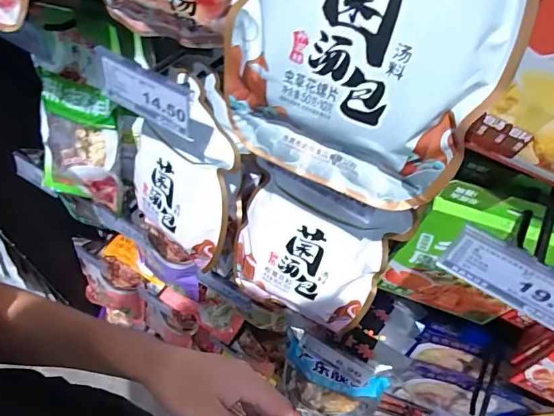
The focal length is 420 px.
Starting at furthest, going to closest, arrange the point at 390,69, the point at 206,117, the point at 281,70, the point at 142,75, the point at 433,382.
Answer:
1. the point at 433,382
2. the point at 206,117
3. the point at 142,75
4. the point at 281,70
5. the point at 390,69

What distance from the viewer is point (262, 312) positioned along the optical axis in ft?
2.46

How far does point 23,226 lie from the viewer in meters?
0.92

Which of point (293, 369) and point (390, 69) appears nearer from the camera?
point (390, 69)

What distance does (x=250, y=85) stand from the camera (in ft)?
0.95

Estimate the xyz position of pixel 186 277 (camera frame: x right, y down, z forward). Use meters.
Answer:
(-0.178, 0.138, 0.808)

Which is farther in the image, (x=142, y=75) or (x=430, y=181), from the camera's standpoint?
(x=142, y=75)

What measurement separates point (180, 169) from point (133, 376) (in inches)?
8.41

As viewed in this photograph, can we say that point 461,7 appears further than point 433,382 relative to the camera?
No

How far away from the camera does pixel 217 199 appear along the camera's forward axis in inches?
17.68

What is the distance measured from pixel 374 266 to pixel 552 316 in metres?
0.17

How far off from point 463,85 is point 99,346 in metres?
0.34

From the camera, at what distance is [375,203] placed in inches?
11.57

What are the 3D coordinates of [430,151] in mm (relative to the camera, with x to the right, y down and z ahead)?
(92, -34, 263)

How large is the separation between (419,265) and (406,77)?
269 millimetres

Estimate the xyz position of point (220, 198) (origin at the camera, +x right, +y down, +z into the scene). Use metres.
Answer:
(-0.061, -0.010, 0.447)

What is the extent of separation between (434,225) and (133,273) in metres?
0.83

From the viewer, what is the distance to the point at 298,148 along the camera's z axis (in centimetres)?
30.6

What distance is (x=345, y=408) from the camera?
657 mm

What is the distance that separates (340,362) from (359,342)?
0.06 m

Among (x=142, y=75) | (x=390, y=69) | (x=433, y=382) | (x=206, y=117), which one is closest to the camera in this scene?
(x=390, y=69)

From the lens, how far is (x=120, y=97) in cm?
37.5

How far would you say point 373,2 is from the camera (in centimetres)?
22.4
